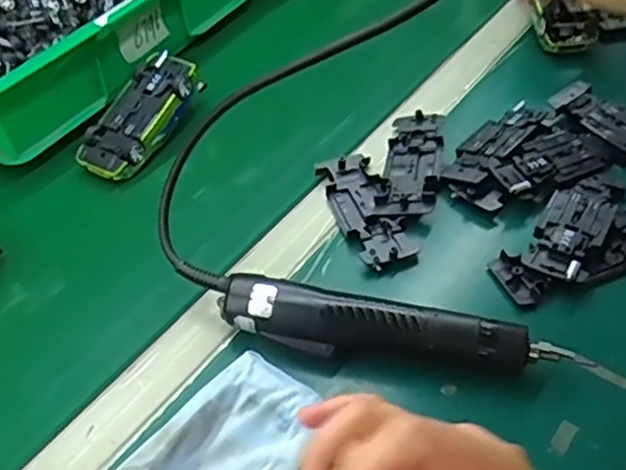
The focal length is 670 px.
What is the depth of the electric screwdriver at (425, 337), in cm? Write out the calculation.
Opposite edges: (219, 302), (625, 379)
Physical size across the view ≈ 27.1 cm
Apparent size = √((625 - 219)² + (379 - 302)²) = 413 px
Distance from the camera = focal length × physical size / apparent size = 670 × 27.1 / 413 = 44.0 cm
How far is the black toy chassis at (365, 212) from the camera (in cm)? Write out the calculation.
Opposite edges: (341, 157), (413, 256)
Physical size across the view ≈ 9.8 cm
Apparent size = √((413 - 341)² + (256 - 157)²) = 122 px
Distance from the camera = focal length × physical size / apparent size = 670 × 9.8 / 122 = 53.8 cm
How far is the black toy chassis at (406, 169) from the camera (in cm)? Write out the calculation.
Opposite edges: (420, 109), (397, 216)
Physical size across the view ≈ 9.1 cm
Apparent size = √((420 - 397)² + (216 - 109)²) = 109 px
Distance from the camera = focal length × physical size / apparent size = 670 × 9.1 / 109 = 55.9 cm
